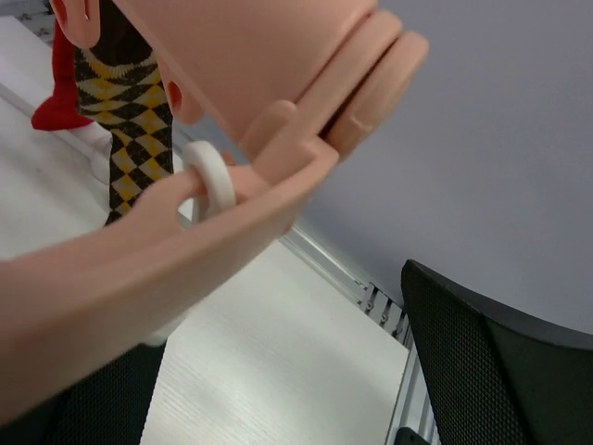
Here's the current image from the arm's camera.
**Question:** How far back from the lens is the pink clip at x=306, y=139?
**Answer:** 8 cm or so.

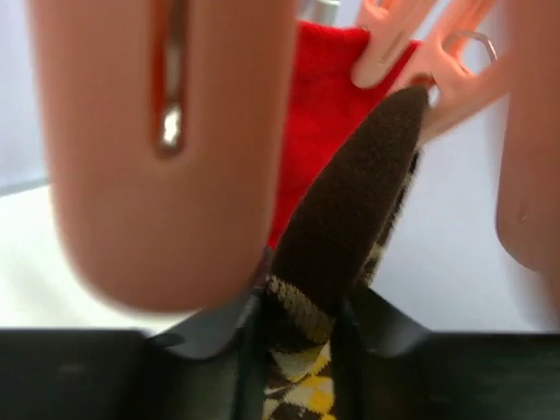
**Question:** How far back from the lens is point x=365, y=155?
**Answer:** 9 cm or so.

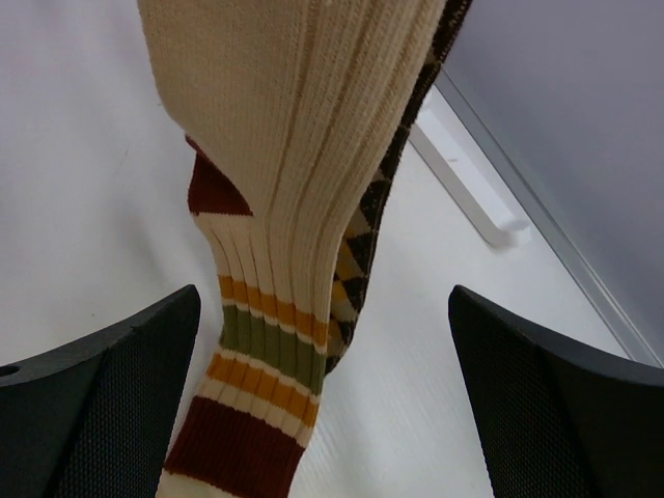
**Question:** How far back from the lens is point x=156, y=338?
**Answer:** 11 cm or so.

